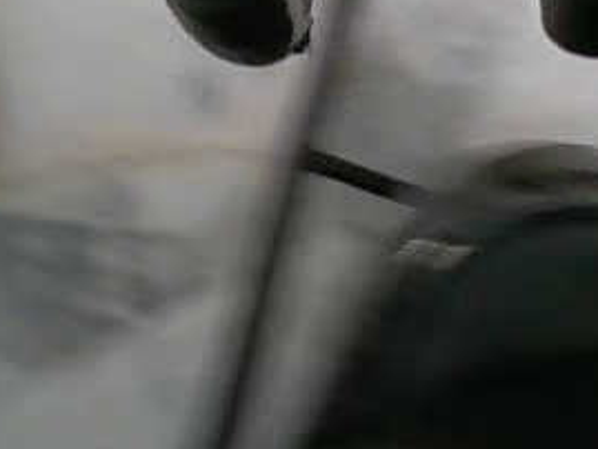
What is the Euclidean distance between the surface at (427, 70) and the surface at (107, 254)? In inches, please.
11.4
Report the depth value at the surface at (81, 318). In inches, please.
29.6
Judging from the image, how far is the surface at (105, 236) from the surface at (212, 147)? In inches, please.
4.5
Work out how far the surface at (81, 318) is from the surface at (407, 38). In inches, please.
13.7
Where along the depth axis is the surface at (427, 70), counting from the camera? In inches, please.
25.5
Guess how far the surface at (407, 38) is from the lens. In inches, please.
26.0
